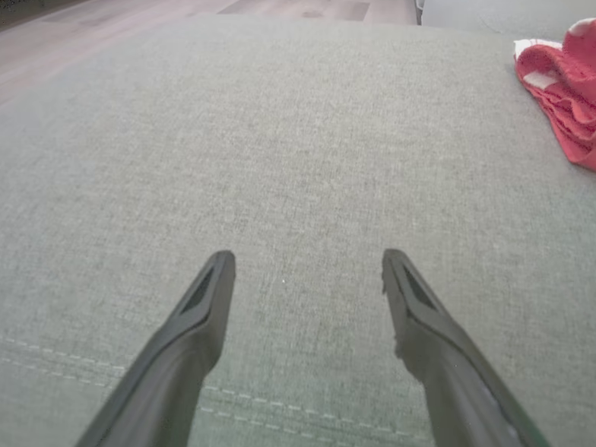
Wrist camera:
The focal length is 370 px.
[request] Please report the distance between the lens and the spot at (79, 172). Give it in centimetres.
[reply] 21 cm
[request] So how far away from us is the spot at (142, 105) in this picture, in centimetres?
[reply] 26 cm
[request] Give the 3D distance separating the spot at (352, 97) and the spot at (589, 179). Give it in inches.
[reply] 6 in
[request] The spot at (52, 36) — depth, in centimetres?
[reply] 155 cm
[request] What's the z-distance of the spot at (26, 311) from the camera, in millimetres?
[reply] 159 mm
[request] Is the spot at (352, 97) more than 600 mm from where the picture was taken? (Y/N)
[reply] N
